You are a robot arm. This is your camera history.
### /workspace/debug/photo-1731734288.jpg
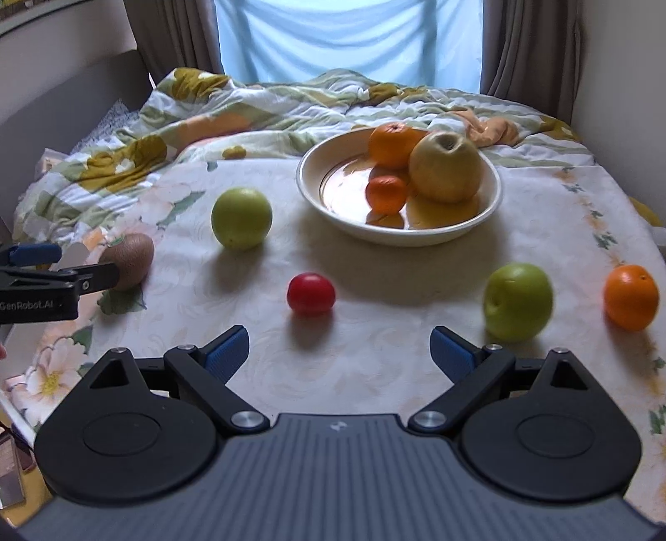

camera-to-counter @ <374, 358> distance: 18.9 cm.
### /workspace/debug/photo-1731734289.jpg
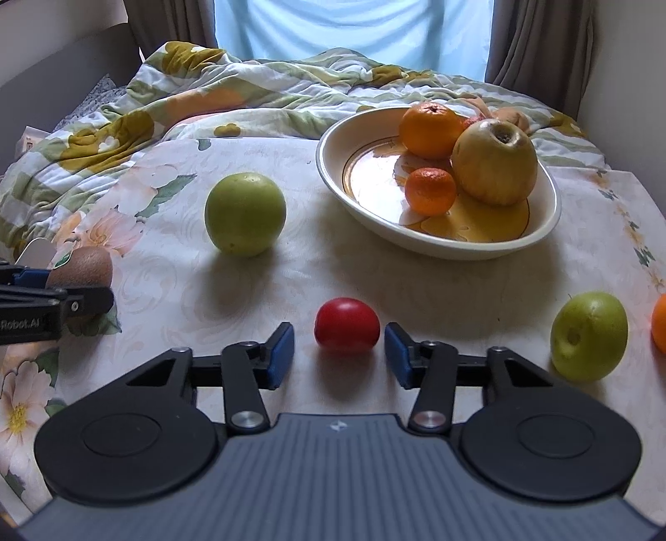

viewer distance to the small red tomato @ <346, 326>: 14.5 cm.
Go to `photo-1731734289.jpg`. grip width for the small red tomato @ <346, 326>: 3.2 cm.
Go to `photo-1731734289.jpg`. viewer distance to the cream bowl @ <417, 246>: 17.5 cm.
